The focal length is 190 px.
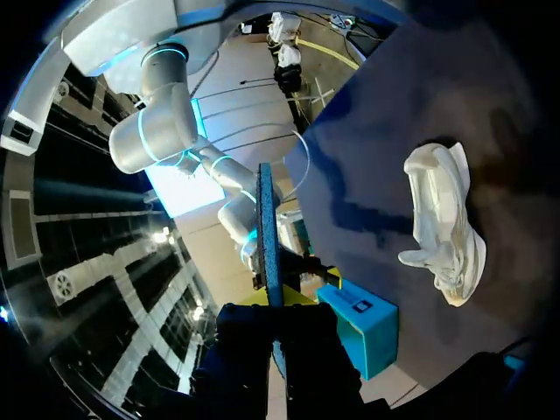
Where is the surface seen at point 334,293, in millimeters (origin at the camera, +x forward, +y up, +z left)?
(659, -312, -220)

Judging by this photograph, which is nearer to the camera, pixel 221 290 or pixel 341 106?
pixel 341 106

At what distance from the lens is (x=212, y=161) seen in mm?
554

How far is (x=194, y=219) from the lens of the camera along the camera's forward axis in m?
2.110

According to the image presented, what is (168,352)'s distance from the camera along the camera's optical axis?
3.596 m

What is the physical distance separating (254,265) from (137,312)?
520.9cm

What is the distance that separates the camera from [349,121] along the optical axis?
0.424 meters

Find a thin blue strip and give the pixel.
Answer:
[267,227]

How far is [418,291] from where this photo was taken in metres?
0.336

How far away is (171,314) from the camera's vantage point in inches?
182.41

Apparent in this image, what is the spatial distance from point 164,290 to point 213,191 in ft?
16.448

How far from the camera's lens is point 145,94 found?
0.247 meters

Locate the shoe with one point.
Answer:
[446, 223]

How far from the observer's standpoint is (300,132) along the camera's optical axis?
7.342 ft

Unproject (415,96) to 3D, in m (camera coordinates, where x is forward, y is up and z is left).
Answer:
(0.212, 0.212, -0.245)

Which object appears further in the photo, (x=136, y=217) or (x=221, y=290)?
(x=136, y=217)

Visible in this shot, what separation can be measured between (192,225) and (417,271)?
7.440ft

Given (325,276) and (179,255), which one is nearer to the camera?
(325,276)

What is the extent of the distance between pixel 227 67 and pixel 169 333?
661.5cm
